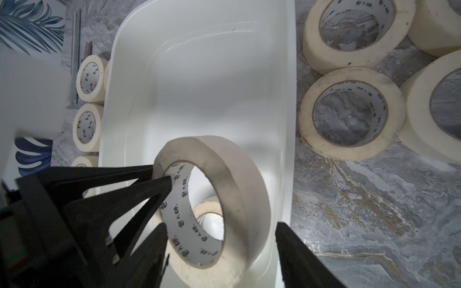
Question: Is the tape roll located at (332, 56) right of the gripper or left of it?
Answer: right

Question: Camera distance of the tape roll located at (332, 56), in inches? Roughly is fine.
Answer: approx. 9 inches

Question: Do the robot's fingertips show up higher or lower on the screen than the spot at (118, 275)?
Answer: higher

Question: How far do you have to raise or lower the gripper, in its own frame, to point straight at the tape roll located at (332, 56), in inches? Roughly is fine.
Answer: up: 3 inches

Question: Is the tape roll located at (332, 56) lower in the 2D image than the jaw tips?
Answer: no

